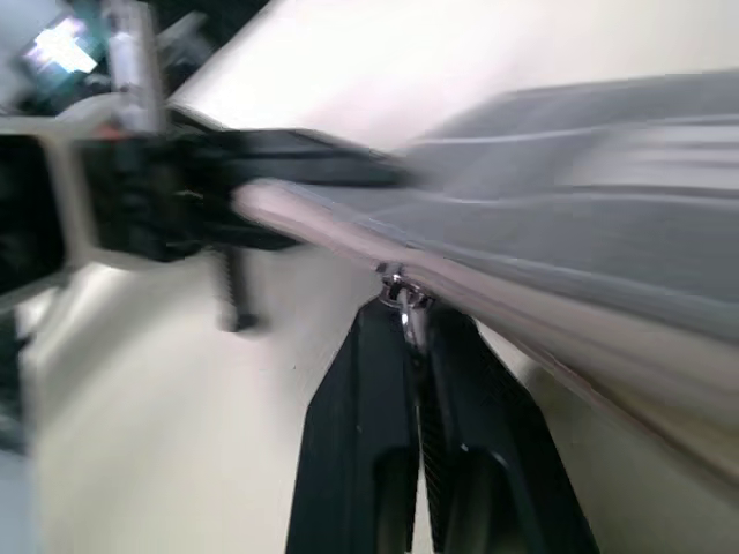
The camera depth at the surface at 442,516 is 66mm.
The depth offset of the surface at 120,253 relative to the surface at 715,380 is 91mm.
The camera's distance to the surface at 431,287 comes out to 81mm.
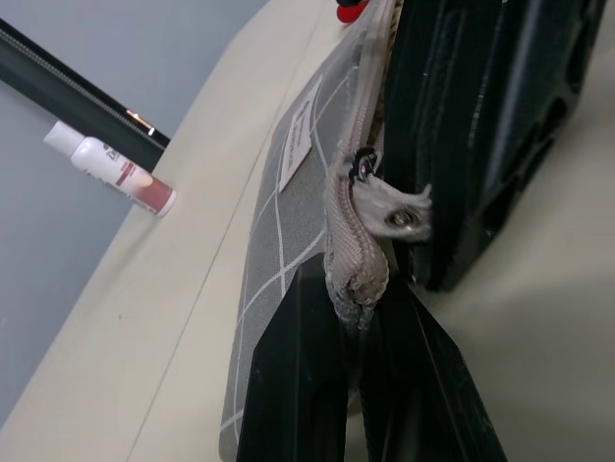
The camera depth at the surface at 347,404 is 62mm.
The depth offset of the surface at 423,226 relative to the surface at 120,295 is -352mm.
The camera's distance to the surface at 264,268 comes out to 142mm.
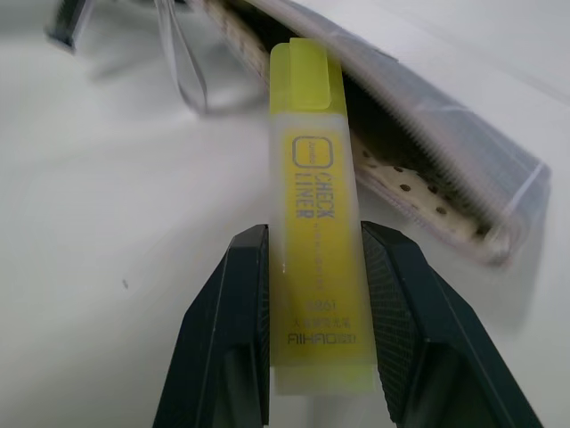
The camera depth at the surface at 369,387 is 77mm.
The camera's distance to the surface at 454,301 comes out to 64mm.
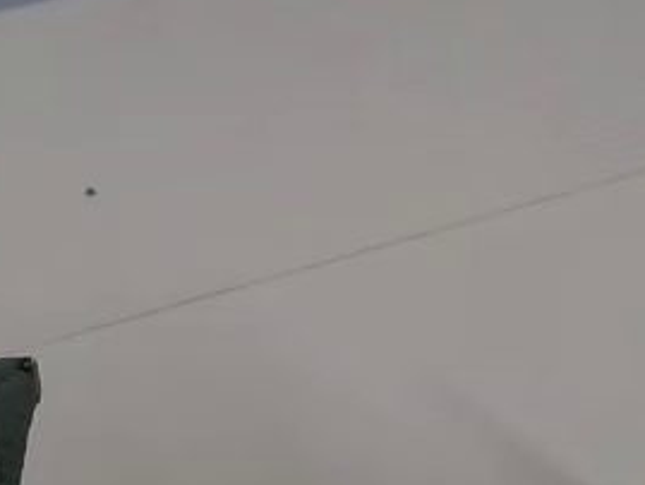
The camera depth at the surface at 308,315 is 233mm.
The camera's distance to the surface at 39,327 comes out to 249mm.
